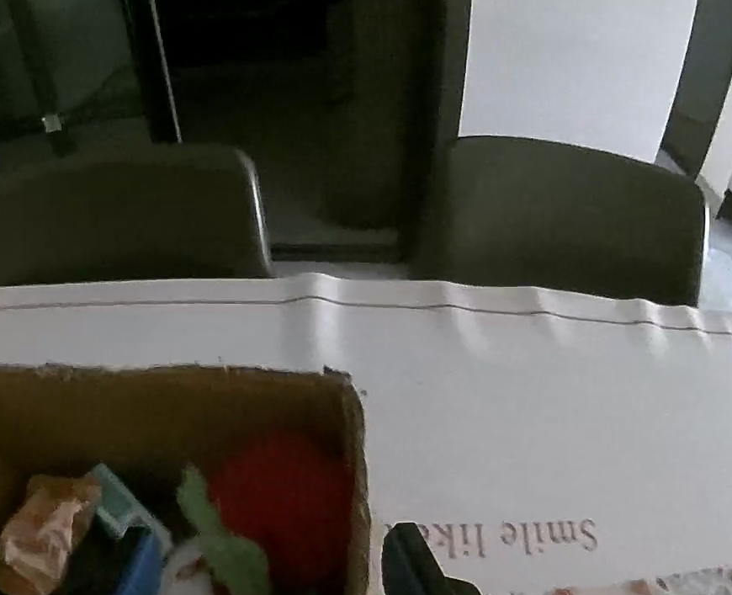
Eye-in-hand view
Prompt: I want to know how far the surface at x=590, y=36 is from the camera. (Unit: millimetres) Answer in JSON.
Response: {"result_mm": 1073}

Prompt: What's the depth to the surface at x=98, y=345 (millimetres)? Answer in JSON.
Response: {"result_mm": 427}

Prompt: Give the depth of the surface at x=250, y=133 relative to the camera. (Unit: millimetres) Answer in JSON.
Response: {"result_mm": 1423}

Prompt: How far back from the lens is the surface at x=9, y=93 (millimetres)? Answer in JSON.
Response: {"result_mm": 1153}

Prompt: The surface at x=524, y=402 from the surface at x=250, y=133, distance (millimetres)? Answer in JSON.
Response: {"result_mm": 1240}

